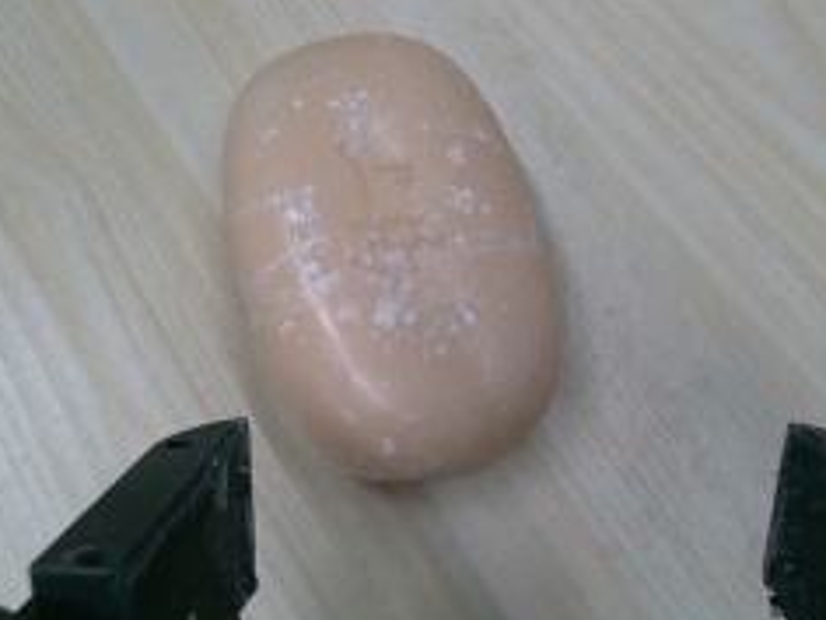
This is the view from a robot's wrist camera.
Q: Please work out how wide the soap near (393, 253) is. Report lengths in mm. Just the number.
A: 57
